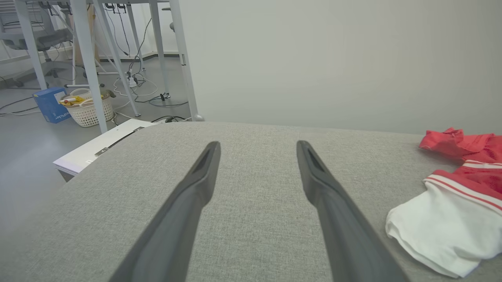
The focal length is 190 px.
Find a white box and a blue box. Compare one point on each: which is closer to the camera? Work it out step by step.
White box: at (98, 147), depth ≈ 66.9 cm
Blue box: at (50, 103), depth ≈ 113.6 cm
Comparison: 66.9 < 113.6
Closer to the camera: white box
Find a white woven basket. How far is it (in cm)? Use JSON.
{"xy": [88, 113], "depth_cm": 109.7}
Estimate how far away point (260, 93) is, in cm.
60.9
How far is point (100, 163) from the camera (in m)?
0.322
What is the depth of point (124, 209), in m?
0.227
